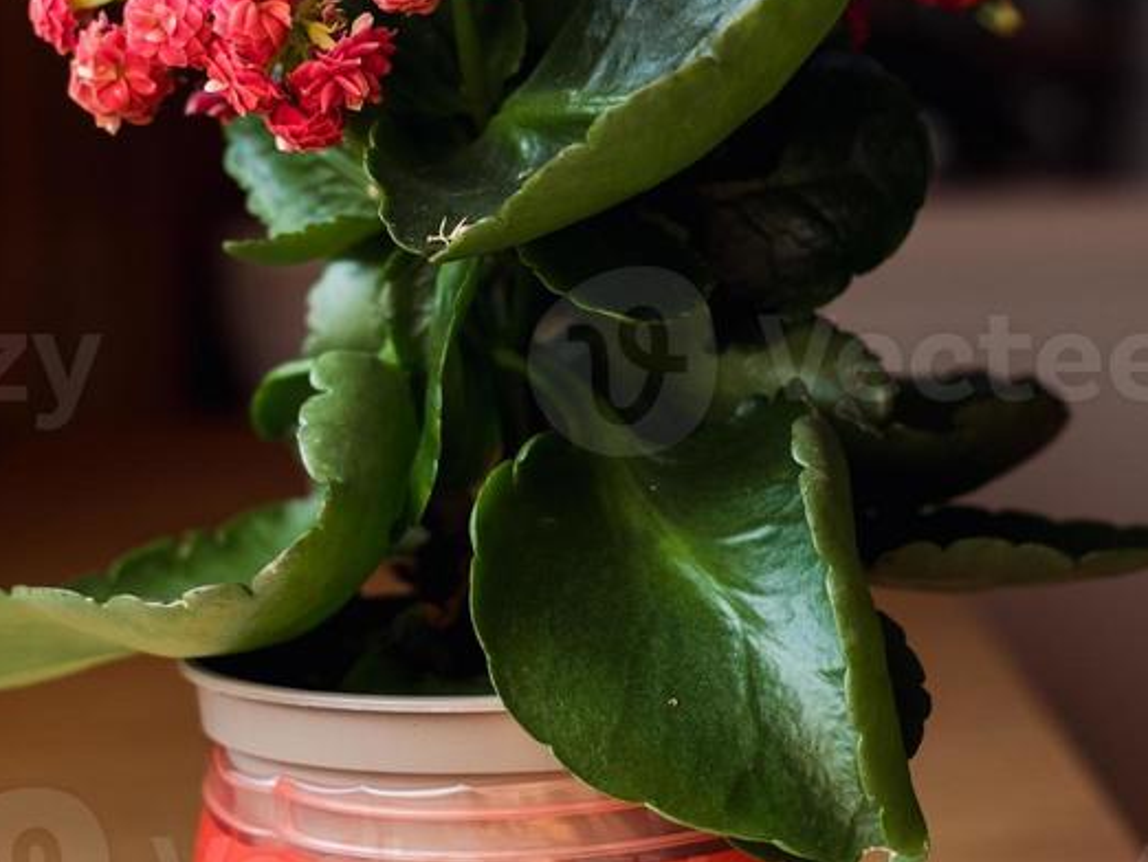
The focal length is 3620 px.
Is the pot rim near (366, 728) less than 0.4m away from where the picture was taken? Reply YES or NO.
NO
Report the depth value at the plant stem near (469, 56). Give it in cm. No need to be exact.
about 63cm
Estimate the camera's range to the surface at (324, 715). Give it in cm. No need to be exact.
about 62cm
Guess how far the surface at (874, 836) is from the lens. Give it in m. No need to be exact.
about 0.58m
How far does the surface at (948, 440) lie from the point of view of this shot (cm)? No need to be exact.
about 65cm
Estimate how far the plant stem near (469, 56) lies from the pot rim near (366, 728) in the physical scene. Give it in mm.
about 117mm
